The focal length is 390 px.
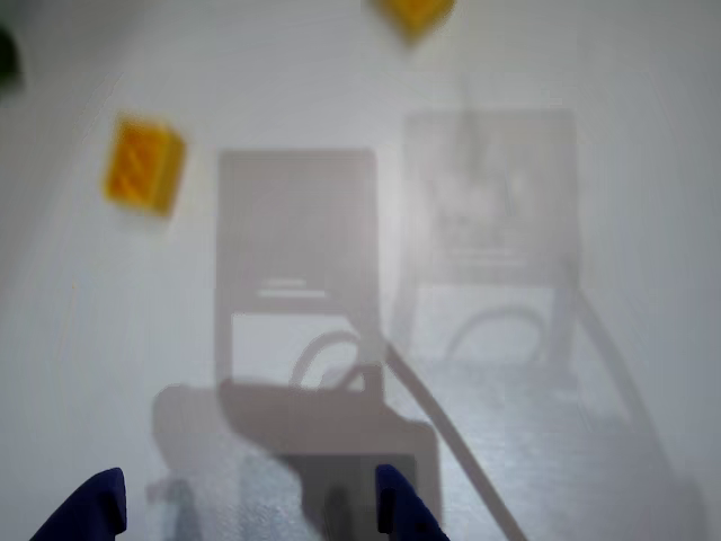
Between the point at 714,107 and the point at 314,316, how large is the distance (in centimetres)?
13.7

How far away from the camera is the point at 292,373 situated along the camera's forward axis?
0.410 feet

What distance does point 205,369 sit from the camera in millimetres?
127

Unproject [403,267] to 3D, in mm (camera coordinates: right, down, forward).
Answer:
(14, -3, 123)

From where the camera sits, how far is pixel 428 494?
0.385ft

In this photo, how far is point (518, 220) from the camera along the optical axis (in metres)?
0.118

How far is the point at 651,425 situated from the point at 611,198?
6.7 centimetres

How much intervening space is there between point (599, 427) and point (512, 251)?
2.24 inches

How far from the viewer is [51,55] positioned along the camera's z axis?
5.50 inches

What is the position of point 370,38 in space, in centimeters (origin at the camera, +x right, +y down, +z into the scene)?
(0.4, -7.7, 12.8)

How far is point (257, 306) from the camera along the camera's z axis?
0.419 ft

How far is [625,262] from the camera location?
4.53 inches

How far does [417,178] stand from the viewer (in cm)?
12.3

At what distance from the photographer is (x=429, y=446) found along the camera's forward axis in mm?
119

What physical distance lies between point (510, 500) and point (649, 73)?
134mm

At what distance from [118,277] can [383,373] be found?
9.2 centimetres

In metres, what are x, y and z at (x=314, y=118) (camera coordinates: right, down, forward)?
(-0.014, -0.051, 0.128)

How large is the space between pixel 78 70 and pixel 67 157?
0.032 metres
